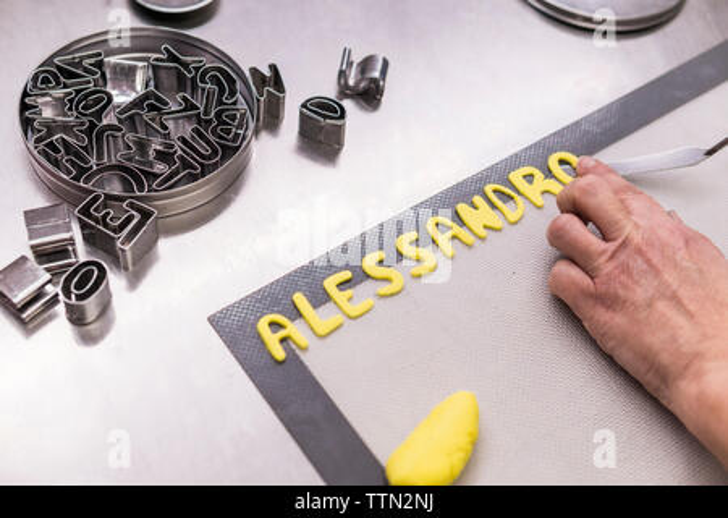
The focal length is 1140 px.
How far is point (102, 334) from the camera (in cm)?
45.9
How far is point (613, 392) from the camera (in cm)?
46.8
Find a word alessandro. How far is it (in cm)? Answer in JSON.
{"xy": [419, 254], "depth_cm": 49.2}
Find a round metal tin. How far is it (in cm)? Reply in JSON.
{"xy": [146, 52], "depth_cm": 53.0}
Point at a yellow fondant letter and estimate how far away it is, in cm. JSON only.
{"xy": [534, 185], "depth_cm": 52.3}
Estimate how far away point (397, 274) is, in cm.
48.5
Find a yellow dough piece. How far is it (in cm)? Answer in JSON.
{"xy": [437, 444], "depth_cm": 43.4}
